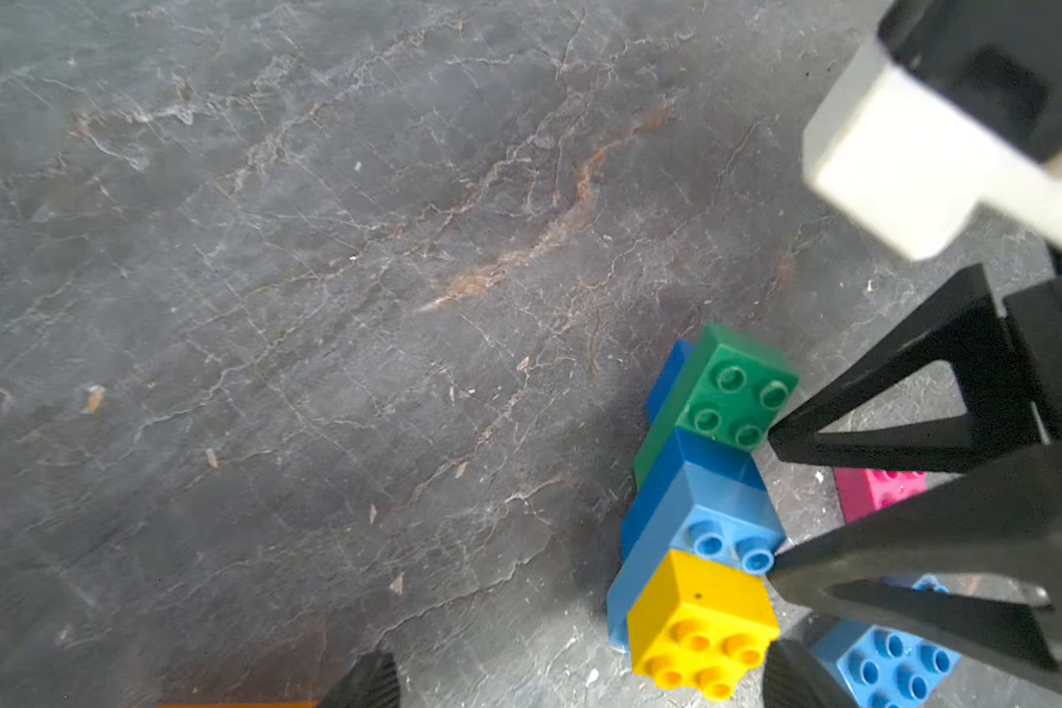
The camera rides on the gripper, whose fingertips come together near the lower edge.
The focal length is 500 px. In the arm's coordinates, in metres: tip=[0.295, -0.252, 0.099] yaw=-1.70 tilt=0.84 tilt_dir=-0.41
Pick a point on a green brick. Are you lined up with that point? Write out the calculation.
Green brick: pixel (733, 385)
Spot straight below the gripper: (502, 639)
Gap right in the picture ≈ 0.066 m
Gap up in the picture ≈ 0.075 m
Picture right, in the arm's axes = (cos(yaw), sin(yaw)) = (cos(-1.70), sin(-1.70)) = (-0.129, -0.992)
Picture up, in the arm's axes = (-sin(yaw), cos(yaw)) = (0.992, -0.129)
Move = gap right · picture right + gap up · picture up = 0.066 · (-0.129, -0.992) + 0.075 · (0.992, -0.129) = (0.066, -0.075) m
Target = tip + move = (0.295, -0.252) + (0.066, -0.075) = (0.361, -0.327) m
Length of the move = √(0.066² + (-0.075)²) = 0.100 m
Lined up (within 0.02 m)? 0.100 ≥ 0.02, so no
